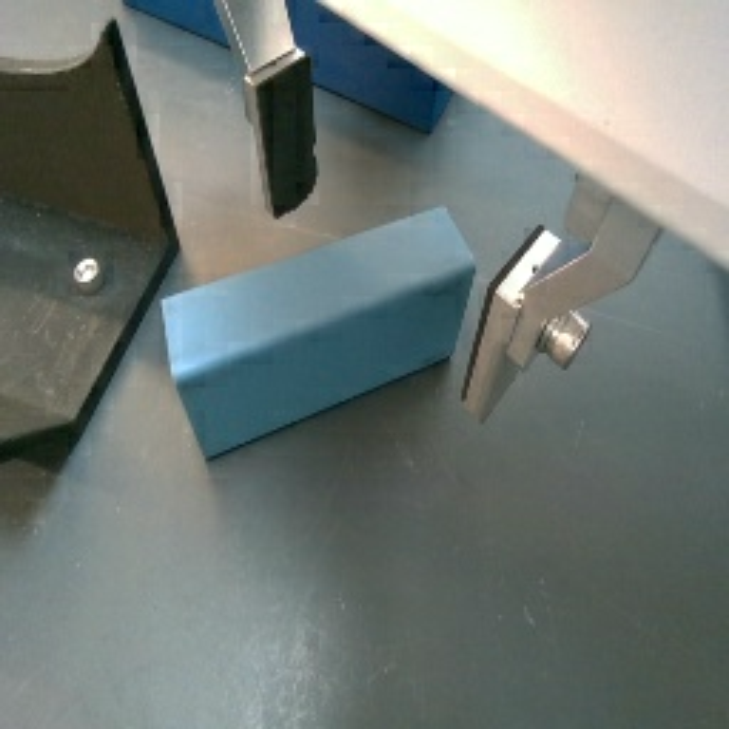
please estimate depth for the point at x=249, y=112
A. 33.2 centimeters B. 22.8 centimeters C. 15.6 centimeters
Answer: C
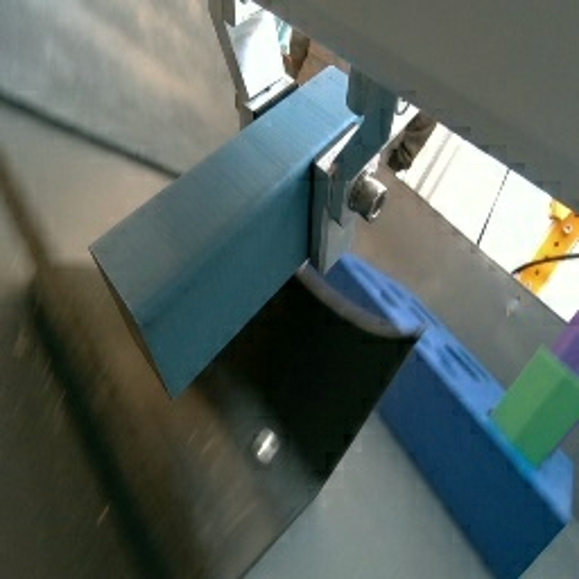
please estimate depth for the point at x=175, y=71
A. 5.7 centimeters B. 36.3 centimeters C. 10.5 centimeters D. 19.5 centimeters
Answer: B
